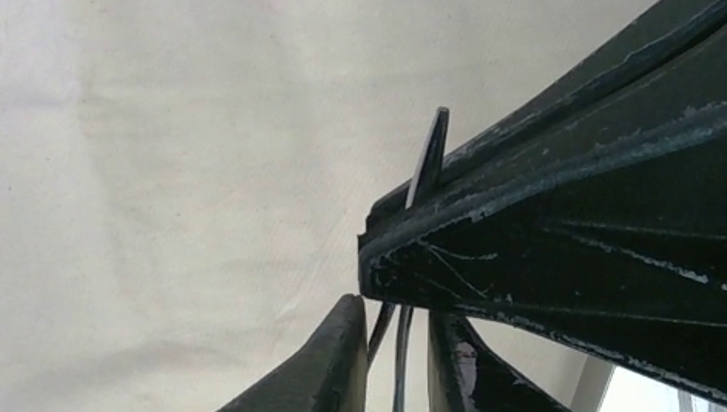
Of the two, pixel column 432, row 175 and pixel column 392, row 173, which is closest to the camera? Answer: Pixel column 432, row 175 is in front.
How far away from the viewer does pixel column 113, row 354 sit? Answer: The depth is 0.293 meters.
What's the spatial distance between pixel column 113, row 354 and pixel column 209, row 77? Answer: 0.126 meters
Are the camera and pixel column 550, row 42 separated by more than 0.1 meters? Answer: yes
